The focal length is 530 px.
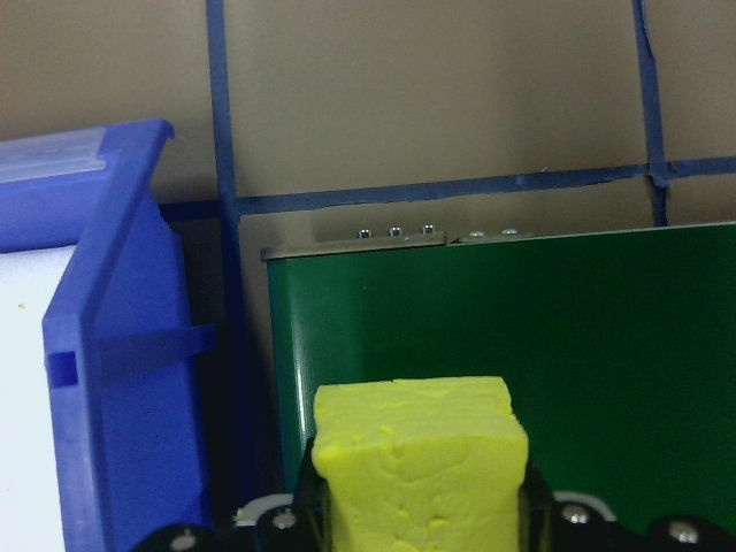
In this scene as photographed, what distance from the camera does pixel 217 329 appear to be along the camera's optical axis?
0.292 m

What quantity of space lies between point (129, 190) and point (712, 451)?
0.260 meters

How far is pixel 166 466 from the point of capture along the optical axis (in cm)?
21.4

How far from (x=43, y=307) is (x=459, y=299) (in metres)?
0.203

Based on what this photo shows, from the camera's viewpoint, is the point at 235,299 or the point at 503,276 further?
the point at 235,299

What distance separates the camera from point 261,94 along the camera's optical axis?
29.5 cm

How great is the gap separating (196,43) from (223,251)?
4.63 inches

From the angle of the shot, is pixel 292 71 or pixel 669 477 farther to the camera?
pixel 292 71

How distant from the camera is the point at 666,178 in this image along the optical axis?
29.0 cm

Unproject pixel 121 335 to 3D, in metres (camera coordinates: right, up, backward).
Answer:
(-0.090, -0.021, -0.191)

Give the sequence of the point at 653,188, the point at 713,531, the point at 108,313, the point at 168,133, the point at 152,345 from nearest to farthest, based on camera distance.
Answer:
the point at 713,531 → the point at 108,313 → the point at 152,345 → the point at 168,133 → the point at 653,188

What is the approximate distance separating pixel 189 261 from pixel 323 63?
132 mm

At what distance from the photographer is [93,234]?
0.191 meters

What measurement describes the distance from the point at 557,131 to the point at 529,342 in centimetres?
13.2

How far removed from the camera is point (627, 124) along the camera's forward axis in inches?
11.45

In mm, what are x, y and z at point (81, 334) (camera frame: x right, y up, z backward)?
(-89, -17, -161)

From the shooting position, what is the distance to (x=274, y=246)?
0.293m

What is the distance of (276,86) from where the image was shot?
29.5 centimetres

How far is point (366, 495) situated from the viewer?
0.428 feet

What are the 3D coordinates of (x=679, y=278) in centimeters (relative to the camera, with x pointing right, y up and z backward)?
(12.8, -0.1, -22.2)

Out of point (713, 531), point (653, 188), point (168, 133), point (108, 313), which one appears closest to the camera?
point (713, 531)

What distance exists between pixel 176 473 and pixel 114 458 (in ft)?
0.175

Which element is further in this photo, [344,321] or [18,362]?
[18,362]
